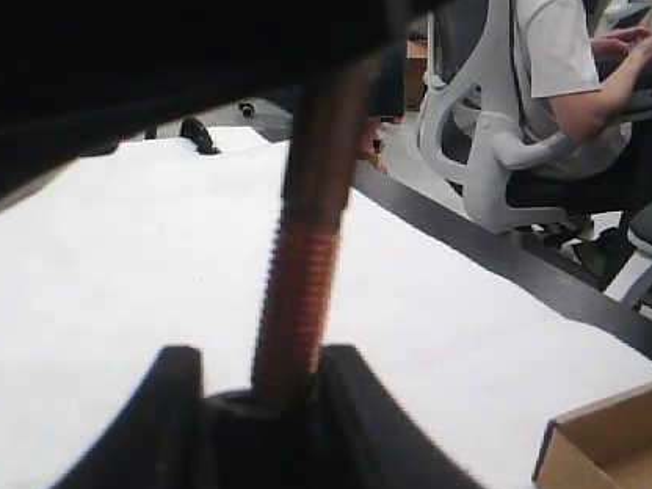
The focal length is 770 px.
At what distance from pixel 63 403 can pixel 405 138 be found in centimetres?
310.6

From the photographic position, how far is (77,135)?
4.05 inches

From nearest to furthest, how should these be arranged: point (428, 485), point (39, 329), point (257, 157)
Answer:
point (428, 485), point (39, 329), point (257, 157)

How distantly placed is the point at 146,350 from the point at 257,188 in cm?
27.5

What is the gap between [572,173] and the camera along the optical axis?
1895 mm

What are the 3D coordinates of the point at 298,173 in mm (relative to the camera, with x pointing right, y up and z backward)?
(-4, 10, -104)

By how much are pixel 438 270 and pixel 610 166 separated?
1.439 meters

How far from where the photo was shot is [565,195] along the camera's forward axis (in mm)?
1948

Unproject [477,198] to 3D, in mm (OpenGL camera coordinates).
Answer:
(373, 116, -1943)

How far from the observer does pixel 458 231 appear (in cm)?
69.6

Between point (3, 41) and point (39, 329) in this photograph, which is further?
point (39, 329)

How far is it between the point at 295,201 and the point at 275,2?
0.093 feet

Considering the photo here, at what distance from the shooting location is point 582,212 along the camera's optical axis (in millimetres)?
1971

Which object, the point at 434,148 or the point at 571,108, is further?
the point at 434,148

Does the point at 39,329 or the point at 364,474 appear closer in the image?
the point at 364,474

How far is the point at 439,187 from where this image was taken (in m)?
2.997

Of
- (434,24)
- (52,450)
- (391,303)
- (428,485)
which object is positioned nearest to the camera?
(428,485)

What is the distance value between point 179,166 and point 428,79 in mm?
1438

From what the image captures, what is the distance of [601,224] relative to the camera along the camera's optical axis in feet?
7.404

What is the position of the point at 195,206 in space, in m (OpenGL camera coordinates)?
(-0.114, 0.033, -0.659)

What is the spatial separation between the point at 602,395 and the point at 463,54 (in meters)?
1.461

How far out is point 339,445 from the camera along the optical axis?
0.317ft

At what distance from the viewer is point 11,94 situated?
0.335ft
